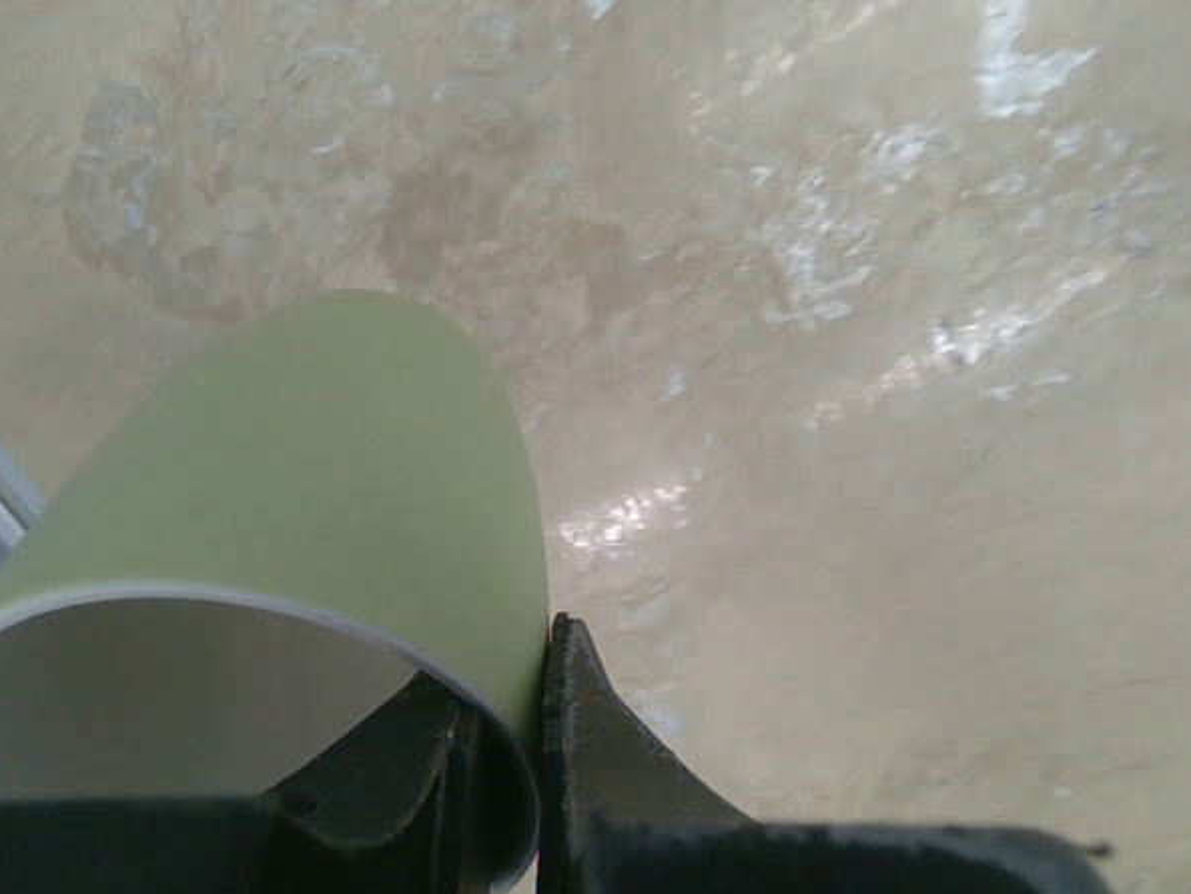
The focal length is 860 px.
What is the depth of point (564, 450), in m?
0.295
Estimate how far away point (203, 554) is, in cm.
9.3
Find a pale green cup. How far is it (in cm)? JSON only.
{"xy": [283, 550], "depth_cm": 9.7}
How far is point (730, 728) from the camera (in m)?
0.345
